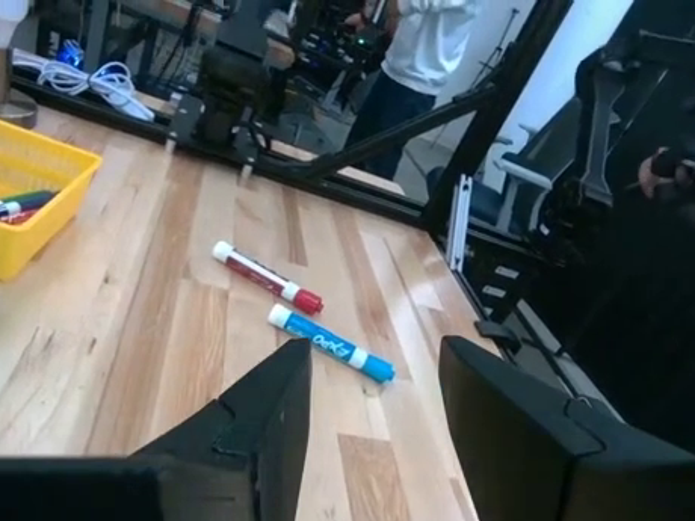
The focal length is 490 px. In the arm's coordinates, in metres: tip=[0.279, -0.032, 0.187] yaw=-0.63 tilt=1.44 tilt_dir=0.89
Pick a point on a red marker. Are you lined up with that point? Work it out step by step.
Red marker: pixel (307, 301)
Where the gripper would land if it went straight down: below the picture
Error right in the picture: about 0.023 m
Error up in the picture: about 0.320 m
Picture right, in the arm's axes = (cos(yaw), sin(yaw)) = (cos(-0.63), sin(-0.63)) = (0.808, -0.589)
Picture up, in the arm's axes = (-sin(yaw), cos(yaw)) = (0.589, 0.808)
Move = error right * picture right + error up * picture up = 0.023 * (0.808, -0.589) + 0.320 * (0.589, 0.808) = (0.207, 0.245) m
New position = tip + move = (0.279, -0.032) + (0.207, 0.245) = (0.486, 0.213) m
Distance to move = sqrt(0.207^2 + 0.245^2) = 0.321 m
Lined up (within 0.02 m)? 0.321 >= 0.02, so no
